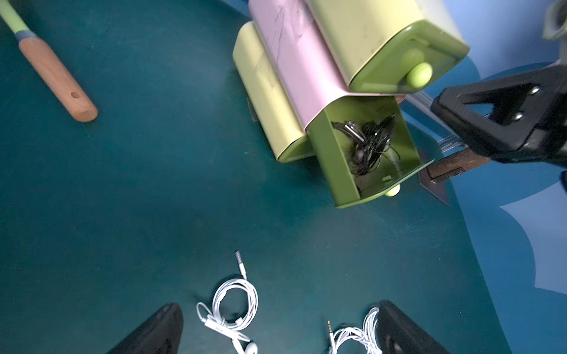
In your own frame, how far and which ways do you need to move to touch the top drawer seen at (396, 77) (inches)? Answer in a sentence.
That's 5.0 inches right, 3.5 inches up and 7.2 inches forward.

